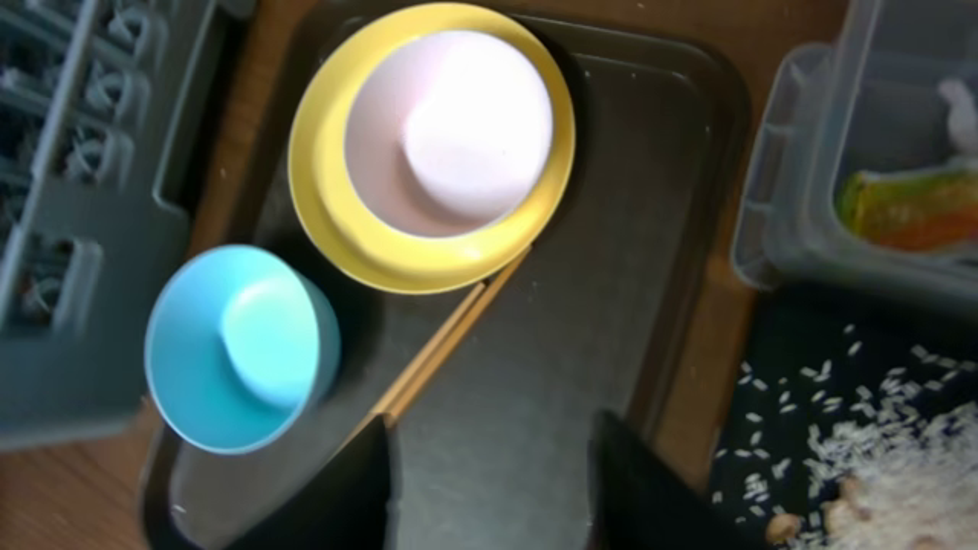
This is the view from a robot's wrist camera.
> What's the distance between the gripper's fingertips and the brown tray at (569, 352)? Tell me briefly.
20.2 centimetres away.
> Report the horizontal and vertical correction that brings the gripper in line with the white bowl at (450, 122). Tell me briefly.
Just 2.4 centimetres left and 2.7 centimetres up.
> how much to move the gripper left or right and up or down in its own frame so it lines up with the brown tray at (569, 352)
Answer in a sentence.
The alignment correction needed for the brown tray at (569, 352) in the gripper's own frame is 4.8 centimetres right and 9.2 centimetres down.
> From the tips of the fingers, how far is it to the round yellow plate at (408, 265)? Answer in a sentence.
That's about 22.8 centimetres.
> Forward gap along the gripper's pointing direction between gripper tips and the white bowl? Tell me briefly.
About 25.3 centimetres along the axis.
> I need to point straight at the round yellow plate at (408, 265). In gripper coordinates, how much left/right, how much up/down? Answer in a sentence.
Move the gripper 4.9 centimetres left and 5.5 centimetres down.
